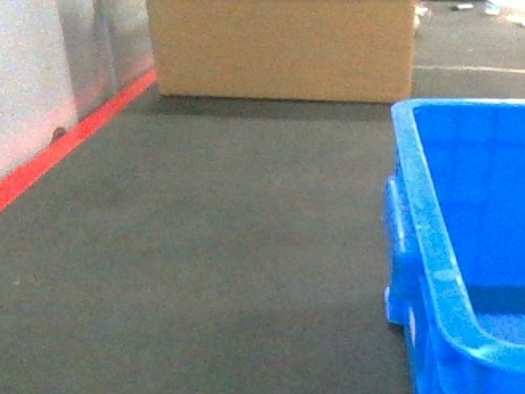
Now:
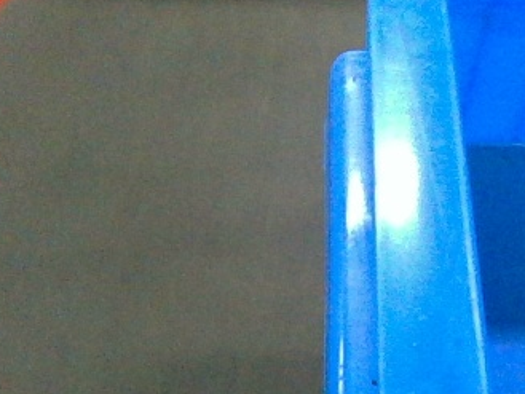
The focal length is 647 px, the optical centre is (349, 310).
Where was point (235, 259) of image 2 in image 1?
[307, 250]
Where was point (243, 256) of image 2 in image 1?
[312, 248]
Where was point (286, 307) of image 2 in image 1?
[348, 270]
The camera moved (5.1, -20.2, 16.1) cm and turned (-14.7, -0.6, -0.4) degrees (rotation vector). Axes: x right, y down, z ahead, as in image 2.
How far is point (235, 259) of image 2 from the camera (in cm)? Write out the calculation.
In image 1: (307, 250)
Lens distortion: small
Without the rotation = (307, 250) rotated by (14.7, 0.6, 0.4) degrees = (313, 74)
Disparity in y = 74 − 259 = -185 px
Pixels from centre = 74 − 310 = -236 px
Depth = (focal length × move down − pixels from centre × move ahead) / disparity = (647 × (-20.2) − (-236) × 16.1) / (-185) = (-13069.4 − (-3799.6)) / (-185) = -9269.8 / (-185) = 50.1 cm
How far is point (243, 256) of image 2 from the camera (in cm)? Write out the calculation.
In image 1: (312, 248)
Lens distortion: small
Without the rotation = (312, 248) rotated by (14.7, 0.6, 0.4) degrees = (318, 72)
Disparity in y = 72 − 256 = -184 px
Pixels from centre = 72 − 310 = -238 px
Depth = (focal length × move down − pixels from centre × move ahead) / disparity = (647 × (-20.2) − (-238) × 16.1) / (-184) = (-13069.4 − (-3831.8)) / (-184) = -9237.6 / (-184) = 50.2 cm
